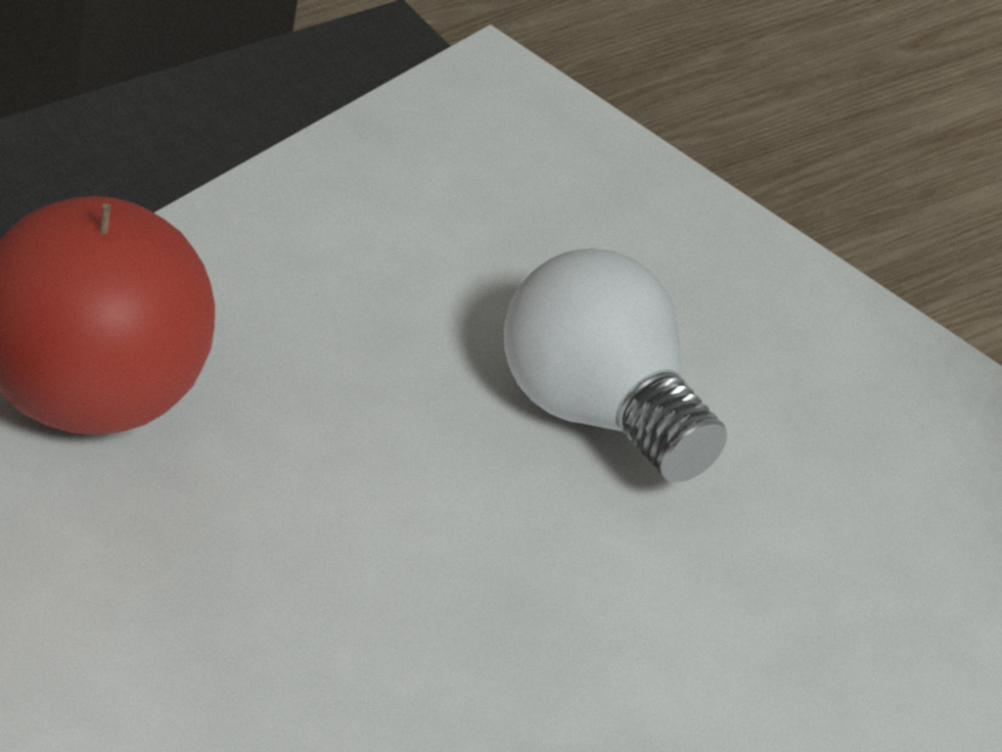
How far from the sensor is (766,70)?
2895 mm

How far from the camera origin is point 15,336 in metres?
1.085

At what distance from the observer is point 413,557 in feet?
3.640

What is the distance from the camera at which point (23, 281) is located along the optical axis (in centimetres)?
108.5

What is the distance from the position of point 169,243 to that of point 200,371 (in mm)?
42

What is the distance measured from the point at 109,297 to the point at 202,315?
0.034 meters

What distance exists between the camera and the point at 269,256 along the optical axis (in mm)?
1203

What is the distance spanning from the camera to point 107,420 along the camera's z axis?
1.098m

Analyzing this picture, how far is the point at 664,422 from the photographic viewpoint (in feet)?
3.666

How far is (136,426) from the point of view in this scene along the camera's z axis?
111.1cm

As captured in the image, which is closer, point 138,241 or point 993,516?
point 138,241

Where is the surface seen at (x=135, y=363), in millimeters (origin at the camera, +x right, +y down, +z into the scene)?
(-111, -4, 1085)

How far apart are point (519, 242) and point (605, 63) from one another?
1653 millimetres

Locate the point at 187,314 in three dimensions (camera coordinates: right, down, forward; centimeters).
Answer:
(-9.6, -1.9, 109.5)

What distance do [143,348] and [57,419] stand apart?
1.49 inches

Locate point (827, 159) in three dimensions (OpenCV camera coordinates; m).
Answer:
(0.257, -0.171, 2.821)

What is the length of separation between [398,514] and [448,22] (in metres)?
1.782

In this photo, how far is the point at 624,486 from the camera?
1.148m

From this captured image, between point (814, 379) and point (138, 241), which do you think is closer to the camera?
point (138, 241)

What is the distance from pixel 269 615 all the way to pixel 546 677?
0.281ft

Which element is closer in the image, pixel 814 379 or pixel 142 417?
pixel 142 417
